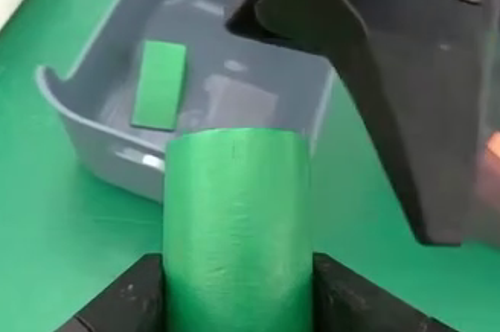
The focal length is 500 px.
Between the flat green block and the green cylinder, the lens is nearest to the green cylinder.
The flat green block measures 0.030 metres across.
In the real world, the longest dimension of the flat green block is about 0.059 metres.
